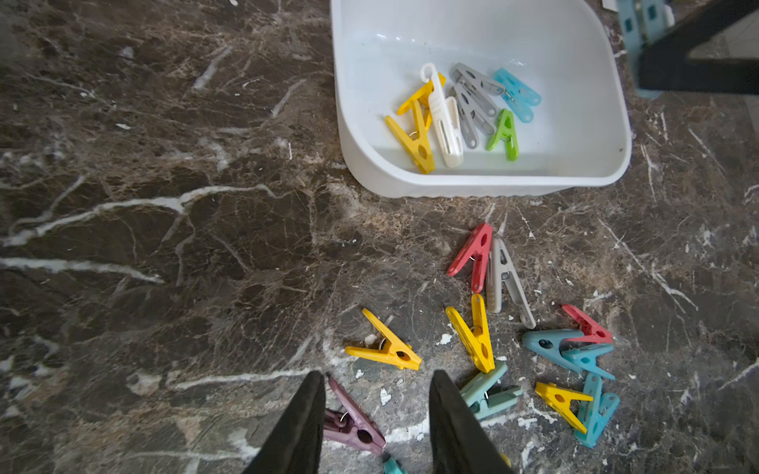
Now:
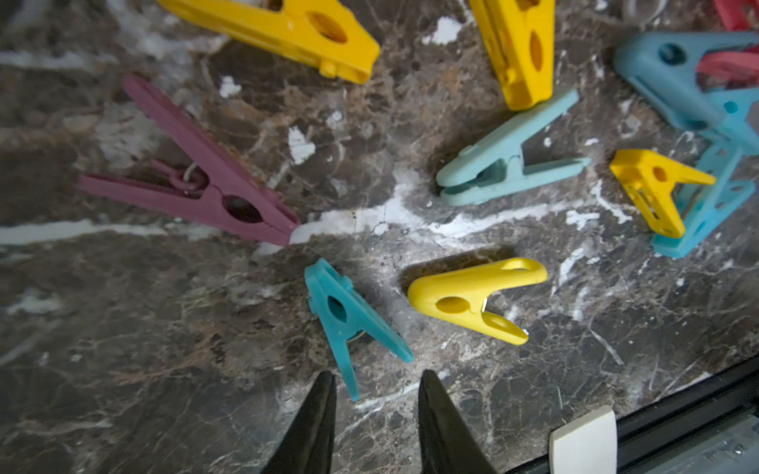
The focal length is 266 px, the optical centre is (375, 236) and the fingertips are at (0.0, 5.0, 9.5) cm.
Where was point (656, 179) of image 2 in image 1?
[558, 401]
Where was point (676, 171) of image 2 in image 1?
[568, 395]
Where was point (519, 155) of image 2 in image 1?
[485, 398]
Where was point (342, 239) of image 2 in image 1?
[401, 444]
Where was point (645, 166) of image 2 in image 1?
[550, 395]
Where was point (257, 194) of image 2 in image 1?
[370, 427]
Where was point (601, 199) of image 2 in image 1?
[535, 409]
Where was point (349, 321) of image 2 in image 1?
out of view
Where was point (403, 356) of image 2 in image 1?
out of view
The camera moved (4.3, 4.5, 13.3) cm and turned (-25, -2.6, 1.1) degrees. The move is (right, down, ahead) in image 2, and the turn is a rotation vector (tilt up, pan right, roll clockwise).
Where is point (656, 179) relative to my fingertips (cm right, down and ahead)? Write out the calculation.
Same point in image 1: (558, 401)
Lens distortion: small
Without the rotation = (558, 401) rotated by (25, 2.6, -1.1) degrees = (550, 267)
Parallax in x = 550 - 656 = -106 px
Pixels from centre = 550 - 375 = 175 px
Depth = (focal length × move right - pixels from centre × move ahead) / parallax = (266 × 4.3 - 175 × 13.3) / (-106) = (1143.8 - 2327.5) / (-106) = -1183.7 / (-106) = 11.2 cm
Right of the camera = (x - centre x) × depth / focal length = (656 - 375) × 11.2 / 266 = 11.8 cm
Down from the camera = (y - centre y) × depth / focal length = (179 - 236) × 11.2 / 266 = -2.4 cm
Offset = (right, down, depth) - fingertips = (11.8, -2.4, 11.2) - (0.0, 5.0, 9.5) = (11.8, -7.4, 1.7) cm
Is that point where the fingertips would close? no
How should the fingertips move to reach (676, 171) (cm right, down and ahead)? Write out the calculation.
Same point in image 1: (568, 395)
Lens distortion: small
Without the rotation = (568, 395) rotated by (25, 2.6, -1.1) degrees = (560, 263)
Parallax in x = 560 - 676 = -116 px
Pixels from centre = 560 - 375 = 185 px
Depth = (focal length × move right - pixels from centre × move ahead) / parallax = (266 × 4.3 - 185 × 13.3) / (-116) = (1143.8 - 2460.5) / (-116) = -1316.7 / (-116) = 11.4 cm
Right of the camera = (x - centre x) × depth / focal length = (676 - 375) × 11.4 / 266 = 12.9 cm
Down from the camera = (y - centre y) × depth / focal length = (171 - 236) × 11.4 / 266 = -2.8 cm
Offset = (right, down, depth) - fingertips = (12.9, -2.8, 11.4) - (0.0, 5.0, 9.5) = (12.9, -7.8, 1.9) cm
Is that point where the fingertips would close? no
